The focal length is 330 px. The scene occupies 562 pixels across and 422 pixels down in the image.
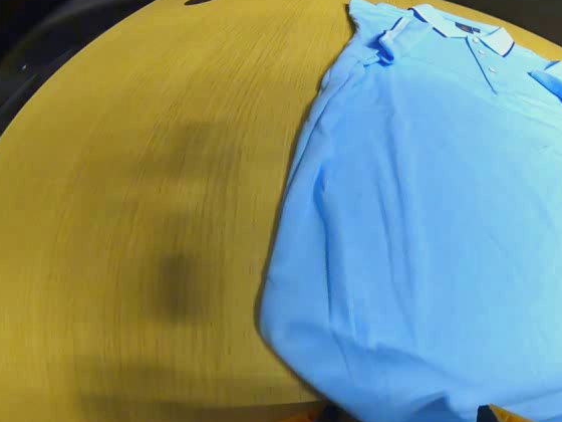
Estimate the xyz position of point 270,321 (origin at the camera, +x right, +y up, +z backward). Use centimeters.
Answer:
(-0.7, -5.6, -14.0)

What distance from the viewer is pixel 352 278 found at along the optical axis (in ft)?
0.489

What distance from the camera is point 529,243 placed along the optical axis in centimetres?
15.9

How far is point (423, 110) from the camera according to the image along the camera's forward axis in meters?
0.220

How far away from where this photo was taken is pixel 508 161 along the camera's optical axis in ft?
0.646

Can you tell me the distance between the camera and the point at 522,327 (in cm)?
13.1

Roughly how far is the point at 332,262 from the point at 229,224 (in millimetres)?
59

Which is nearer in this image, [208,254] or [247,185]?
[208,254]

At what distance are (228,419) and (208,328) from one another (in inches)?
1.93

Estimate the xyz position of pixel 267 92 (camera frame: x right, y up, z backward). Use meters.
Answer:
(-0.018, 0.100, -0.231)

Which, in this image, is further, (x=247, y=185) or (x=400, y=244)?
(x=247, y=185)

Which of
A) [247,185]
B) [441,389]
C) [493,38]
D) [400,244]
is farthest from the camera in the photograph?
[493,38]

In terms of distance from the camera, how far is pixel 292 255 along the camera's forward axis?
0.156 metres

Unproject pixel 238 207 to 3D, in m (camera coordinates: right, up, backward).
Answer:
(-0.024, 0.003, -0.176)

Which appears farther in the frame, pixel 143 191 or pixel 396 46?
pixel 396 46

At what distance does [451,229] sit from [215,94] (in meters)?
0.202

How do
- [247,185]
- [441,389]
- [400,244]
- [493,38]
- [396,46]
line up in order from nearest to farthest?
[441,389]
[400,244]
[247,185]
[396,46]
[493,38]

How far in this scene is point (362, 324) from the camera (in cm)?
13.7

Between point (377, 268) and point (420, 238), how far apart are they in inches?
1.30

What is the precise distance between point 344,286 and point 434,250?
0.056 m

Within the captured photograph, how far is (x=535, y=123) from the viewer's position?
0.758ft

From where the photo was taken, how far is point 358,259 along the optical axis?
154 mm
